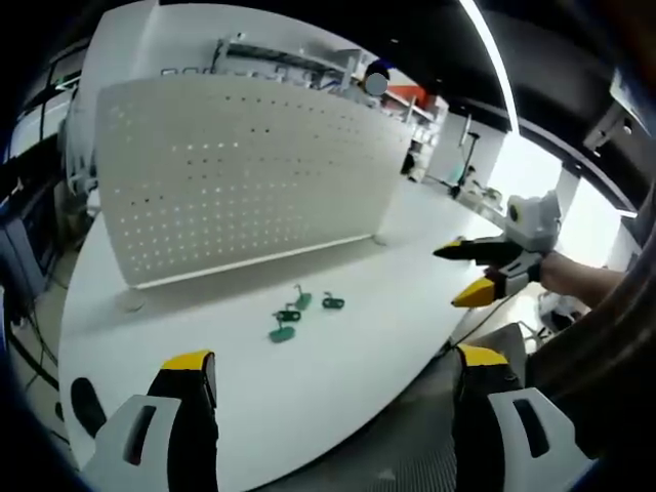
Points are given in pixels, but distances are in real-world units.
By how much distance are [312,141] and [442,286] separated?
0.508m

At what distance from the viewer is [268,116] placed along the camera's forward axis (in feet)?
0.986

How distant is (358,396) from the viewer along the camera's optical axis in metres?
0.274

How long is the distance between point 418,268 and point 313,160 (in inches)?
17.01

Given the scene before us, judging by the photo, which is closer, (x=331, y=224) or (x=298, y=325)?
(x=298, y=325)

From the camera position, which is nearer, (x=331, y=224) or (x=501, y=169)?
(x=331, y=224)

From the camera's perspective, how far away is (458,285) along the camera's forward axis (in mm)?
588

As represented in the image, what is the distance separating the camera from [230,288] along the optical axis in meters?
0.388

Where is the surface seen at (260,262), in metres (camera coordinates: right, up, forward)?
(-0.159, -0.028, 0.474)

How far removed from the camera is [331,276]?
1.629 ft

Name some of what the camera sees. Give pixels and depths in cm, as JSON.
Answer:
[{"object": "table", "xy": [338, 369], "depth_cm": 30.8}]

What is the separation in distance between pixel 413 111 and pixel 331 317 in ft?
14.170

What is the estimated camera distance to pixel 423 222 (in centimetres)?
97.2

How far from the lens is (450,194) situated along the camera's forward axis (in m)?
2.006

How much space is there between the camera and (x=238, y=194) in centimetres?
35.6

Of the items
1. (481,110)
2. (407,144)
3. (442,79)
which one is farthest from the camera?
(481,110)

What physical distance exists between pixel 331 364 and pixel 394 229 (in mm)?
607

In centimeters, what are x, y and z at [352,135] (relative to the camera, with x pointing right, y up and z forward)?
(4.5, 25.0, 42.8)
